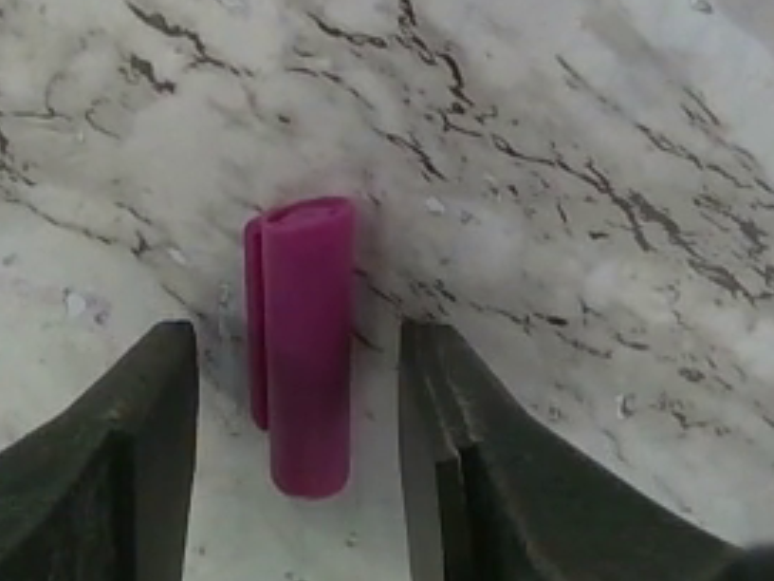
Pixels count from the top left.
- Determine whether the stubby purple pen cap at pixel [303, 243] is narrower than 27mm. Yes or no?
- Yes
